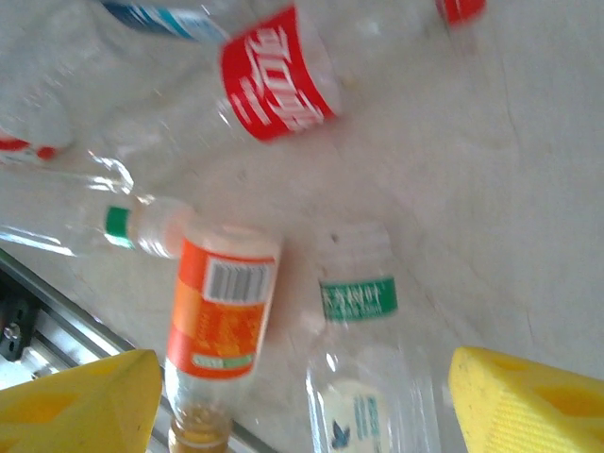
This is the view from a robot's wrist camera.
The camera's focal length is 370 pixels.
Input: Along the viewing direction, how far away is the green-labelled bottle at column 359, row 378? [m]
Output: Looks like 0.173 m.
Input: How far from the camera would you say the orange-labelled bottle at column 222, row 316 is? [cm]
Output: Roughly 20.2 cm from the viewpoint.
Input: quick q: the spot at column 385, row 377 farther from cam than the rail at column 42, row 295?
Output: No.
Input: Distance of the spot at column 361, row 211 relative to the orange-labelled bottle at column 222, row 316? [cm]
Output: Somewhere around 10.2 cm.
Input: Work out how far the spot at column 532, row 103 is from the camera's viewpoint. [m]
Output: Around 0.191 m.
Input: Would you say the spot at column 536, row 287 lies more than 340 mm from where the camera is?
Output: No.
